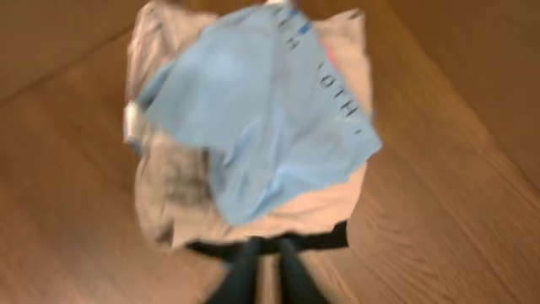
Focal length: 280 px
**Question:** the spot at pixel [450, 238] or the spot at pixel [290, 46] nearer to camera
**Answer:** The closer one is the spot at pixel [290, 46].

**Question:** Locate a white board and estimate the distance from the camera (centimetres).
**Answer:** There isn't a white board in this view.

